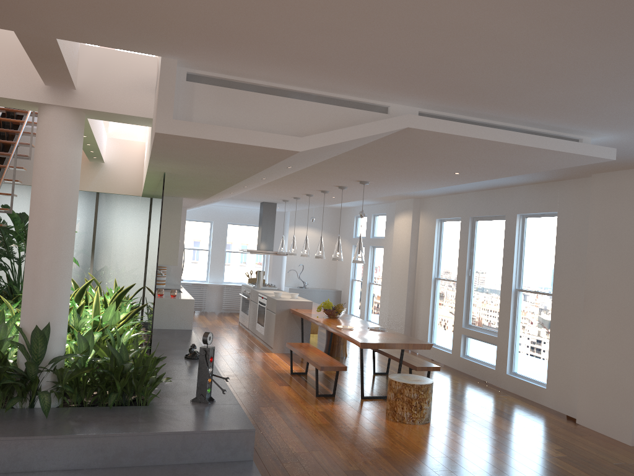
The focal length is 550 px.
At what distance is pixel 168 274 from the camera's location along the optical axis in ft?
33.8

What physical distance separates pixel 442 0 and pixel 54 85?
298cm

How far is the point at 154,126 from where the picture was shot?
11.4ft

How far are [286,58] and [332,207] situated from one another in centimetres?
1034

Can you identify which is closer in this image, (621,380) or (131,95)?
(131,95)

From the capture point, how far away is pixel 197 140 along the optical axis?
332cm

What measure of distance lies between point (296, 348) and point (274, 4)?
17.1ft

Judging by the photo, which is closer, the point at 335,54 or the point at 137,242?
the point at 335,54

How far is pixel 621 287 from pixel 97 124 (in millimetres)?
5884

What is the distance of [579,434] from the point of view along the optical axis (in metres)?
5.54

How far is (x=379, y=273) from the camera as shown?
11487 millimetres

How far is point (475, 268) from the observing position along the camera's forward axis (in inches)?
325

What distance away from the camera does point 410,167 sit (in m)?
5.34

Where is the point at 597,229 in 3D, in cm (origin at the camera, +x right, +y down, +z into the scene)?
(300, -10, 588)

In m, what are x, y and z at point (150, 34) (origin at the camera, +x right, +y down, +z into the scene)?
(-0.86, -1.05, 2.84)

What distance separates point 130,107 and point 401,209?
6.78 metres

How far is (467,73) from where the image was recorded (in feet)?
10.1

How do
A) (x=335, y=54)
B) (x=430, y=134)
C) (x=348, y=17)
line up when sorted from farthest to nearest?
(x=430, y=134) > (x=335, y=54) > (x=348, y=17)

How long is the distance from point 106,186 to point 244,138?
551cm

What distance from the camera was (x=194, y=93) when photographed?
11.0 ft

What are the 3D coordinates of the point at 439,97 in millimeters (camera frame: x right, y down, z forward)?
(799, -912, 3570)

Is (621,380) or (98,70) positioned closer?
(98,70)

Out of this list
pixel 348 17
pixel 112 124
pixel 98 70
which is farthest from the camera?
pixel 112 124
